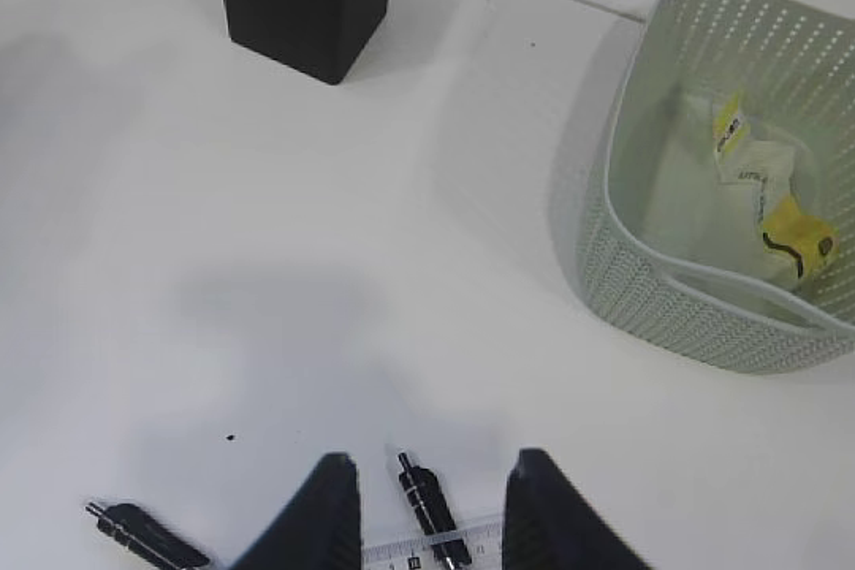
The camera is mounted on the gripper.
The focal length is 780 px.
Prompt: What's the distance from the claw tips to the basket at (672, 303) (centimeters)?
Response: I estimate 25.6 centimeters.

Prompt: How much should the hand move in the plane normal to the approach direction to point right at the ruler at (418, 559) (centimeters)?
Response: It's 0.2 centimeters left and 16.7 centimeters down.

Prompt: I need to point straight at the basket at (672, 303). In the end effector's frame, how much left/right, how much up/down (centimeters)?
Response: It's 11.4 centimeters right and 6.9 centimeters down.

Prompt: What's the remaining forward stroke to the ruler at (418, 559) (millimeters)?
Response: 166 millimeters forward.

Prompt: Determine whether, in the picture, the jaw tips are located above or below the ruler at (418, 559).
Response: The jaw tips appear above the ruler at (418, 559) in the picture.

